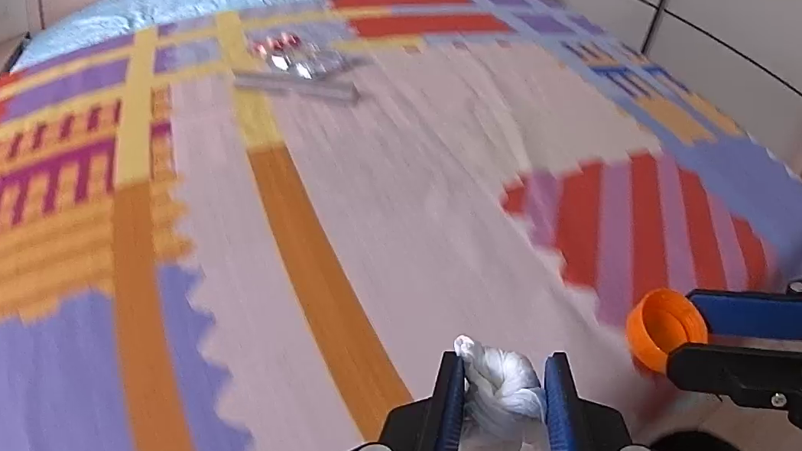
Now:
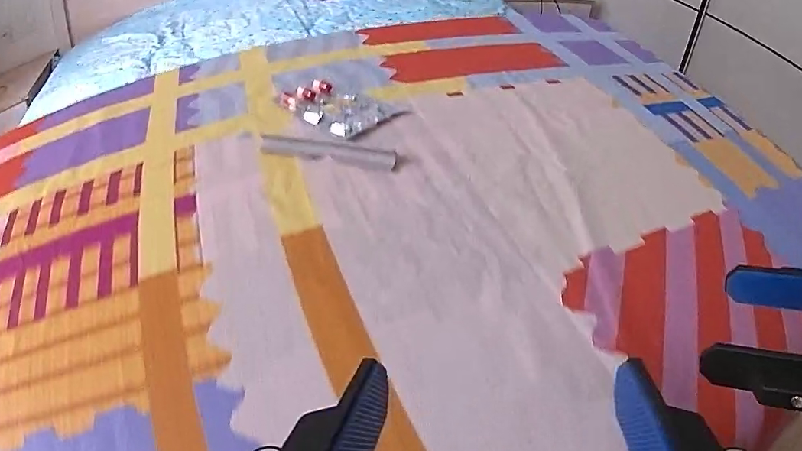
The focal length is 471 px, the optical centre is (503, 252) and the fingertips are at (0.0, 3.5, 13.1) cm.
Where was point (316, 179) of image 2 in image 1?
[282, 110]
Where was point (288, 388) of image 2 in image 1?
[246, 271]
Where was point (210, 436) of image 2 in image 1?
[168, 311]
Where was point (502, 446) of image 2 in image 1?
[443, 323]
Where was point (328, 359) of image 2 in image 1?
[285, 248]
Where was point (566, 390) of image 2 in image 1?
[504, 279]
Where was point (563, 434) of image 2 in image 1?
[500, 316]
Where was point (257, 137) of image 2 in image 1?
[229, 77]
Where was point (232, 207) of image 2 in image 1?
[204, 130]
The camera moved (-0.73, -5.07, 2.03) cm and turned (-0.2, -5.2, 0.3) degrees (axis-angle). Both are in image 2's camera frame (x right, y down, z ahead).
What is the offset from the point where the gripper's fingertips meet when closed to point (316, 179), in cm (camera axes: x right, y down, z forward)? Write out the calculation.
In image 1: (282, 110)
Lens distortion: too large to triangulate
Depth by eye ≈ 27.4 cm
Right of the camera ≈ -11.6 cm
Down from the camera ≈ -4.5 cm
From the fingertips = (right, down, depth) − fingertips = (-11.6, -4.5, 27.4) − (0.0, 3.5, 13.1) = (-11.6, -8.0, 14.3) cm
Would closing now pinch that exact spot? no
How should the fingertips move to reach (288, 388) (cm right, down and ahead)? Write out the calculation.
In image 1: (246, 271)
Lens distortion: too large to triangulate
Depth by eye ≈ 18.3 cm
Right of the camera ≈ -9.3 cm
Down from the camera ≈ 5.9 cm
From the fingertips = (right, down, depth) − fingertips = (-9.3, 5.9, 18.3) − (0.0, 3.5, 13.1) = (-9.3, 2.4, 5.2) cm
Would closing now pinch that exact spot? no
